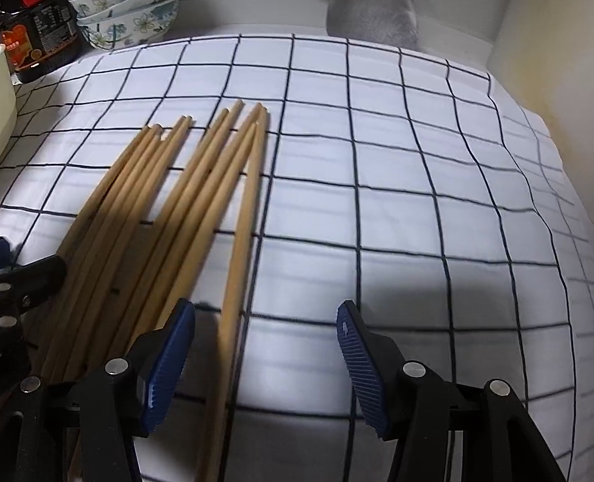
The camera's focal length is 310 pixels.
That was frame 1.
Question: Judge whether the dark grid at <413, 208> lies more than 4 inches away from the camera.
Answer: Yep.

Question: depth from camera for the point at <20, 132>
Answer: Roughly 7.1 inches.

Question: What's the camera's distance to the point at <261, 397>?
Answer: Roughly 4.2 inches from the viewpoint.

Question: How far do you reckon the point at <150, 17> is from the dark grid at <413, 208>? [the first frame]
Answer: That's roughly 11.5 inches.

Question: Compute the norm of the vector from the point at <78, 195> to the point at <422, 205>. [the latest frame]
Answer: I get 8.0 inches.

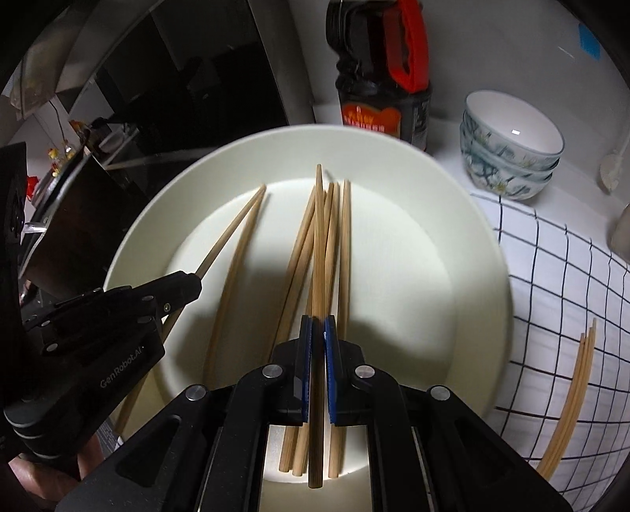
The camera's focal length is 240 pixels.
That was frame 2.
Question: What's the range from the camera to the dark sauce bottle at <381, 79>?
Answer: Roughly 6.5 inches.

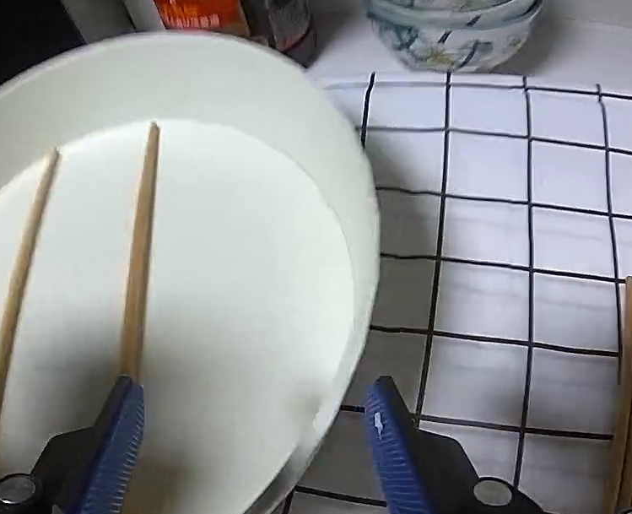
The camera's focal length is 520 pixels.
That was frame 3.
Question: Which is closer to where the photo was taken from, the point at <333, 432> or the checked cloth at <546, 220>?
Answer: Pretty sure it's the point at <333, 432>.

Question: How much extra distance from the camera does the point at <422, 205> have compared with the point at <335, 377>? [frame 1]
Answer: The gap is 1.9 inches.

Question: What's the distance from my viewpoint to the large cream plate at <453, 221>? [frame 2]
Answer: Roughly 5.6 inches.

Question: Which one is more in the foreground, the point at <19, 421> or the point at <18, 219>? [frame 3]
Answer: The point at <19, 421> is nearer the lens.

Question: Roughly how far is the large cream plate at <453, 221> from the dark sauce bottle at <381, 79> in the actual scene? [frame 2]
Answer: I'd say 5.7 inches.

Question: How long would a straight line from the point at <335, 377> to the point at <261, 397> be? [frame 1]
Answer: That's roughly 1.2 inches.

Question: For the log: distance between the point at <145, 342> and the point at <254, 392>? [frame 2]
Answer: Somewhere around 2.2 inches.

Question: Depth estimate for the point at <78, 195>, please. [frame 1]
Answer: Its depth is about 5.9 inches.

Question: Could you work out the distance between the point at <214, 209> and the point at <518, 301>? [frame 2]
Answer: 12.3 inches

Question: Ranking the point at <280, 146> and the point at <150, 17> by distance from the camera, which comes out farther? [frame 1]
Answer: I'd go with the point at <150, 17>.

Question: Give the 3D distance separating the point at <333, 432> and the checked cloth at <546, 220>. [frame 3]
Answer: About 6.0 inches apart.

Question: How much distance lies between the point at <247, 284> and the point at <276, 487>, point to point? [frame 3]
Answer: Straight line: 4.6 inches.

